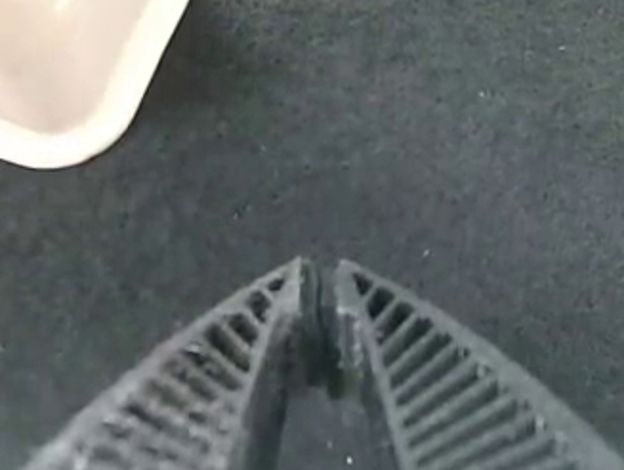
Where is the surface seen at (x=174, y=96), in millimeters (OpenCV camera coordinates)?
(-36, -36, 226)

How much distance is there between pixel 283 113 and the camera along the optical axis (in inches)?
8.71

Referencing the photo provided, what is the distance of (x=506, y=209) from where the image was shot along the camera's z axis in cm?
21.0

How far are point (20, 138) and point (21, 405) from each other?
66 mm

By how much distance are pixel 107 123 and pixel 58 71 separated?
0.021m

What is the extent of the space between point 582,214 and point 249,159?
8.4cm

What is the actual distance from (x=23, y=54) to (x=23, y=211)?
4.0 centimetres

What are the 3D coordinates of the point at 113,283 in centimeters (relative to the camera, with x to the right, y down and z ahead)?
(-4.6, 1.1, 21.0)

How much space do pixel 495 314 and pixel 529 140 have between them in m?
0.046

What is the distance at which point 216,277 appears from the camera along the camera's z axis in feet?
0.687

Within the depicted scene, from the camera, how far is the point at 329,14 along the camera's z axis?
9.12 inches

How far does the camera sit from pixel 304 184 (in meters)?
0.215

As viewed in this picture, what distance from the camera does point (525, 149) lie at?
0.215m

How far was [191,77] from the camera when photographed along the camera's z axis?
228 millimetres

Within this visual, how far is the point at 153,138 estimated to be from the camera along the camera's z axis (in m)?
0.222

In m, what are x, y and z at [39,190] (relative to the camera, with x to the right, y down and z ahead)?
(-0.067, -0.011, 0.220)

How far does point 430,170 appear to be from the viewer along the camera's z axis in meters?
0.215

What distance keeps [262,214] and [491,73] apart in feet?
0.232
